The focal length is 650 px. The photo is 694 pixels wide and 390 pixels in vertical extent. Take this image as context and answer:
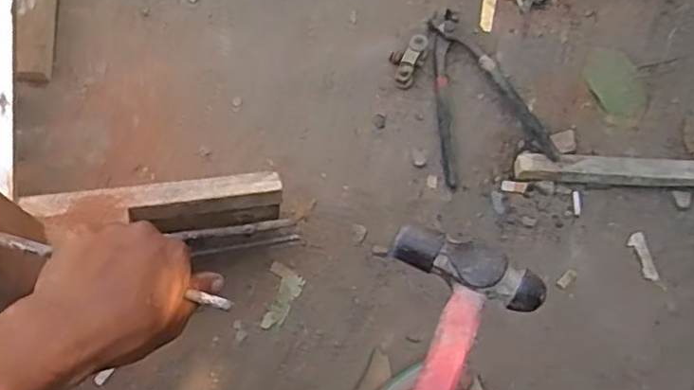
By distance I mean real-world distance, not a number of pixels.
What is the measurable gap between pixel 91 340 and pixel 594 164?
577 mm

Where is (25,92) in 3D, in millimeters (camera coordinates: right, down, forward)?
(-373, -119, 716)

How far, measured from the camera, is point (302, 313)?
679 mm

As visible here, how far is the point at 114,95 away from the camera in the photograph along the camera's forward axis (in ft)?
2.403

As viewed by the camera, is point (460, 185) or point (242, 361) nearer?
point (242, 361)

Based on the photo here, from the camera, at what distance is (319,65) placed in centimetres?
76.9

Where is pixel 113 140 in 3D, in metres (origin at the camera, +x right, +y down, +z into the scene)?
(-0.266, -0.061, 0.710)

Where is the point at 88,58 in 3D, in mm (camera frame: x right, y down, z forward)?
(-307, -162, 745)

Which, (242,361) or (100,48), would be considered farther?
(100,48)

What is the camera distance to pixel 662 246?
0.730 meters

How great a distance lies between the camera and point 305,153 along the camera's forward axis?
0.739 metres

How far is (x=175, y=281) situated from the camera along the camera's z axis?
406 mm

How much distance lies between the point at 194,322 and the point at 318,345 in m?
0.132

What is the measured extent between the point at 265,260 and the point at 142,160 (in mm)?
182

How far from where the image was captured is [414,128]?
750 millimetres

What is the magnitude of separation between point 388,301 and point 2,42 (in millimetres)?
460

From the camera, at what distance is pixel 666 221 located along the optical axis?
2.416 ft

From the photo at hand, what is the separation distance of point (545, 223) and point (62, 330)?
0.545 m

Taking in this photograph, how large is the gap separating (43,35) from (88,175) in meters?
0.182

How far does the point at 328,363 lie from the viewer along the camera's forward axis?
664 mm
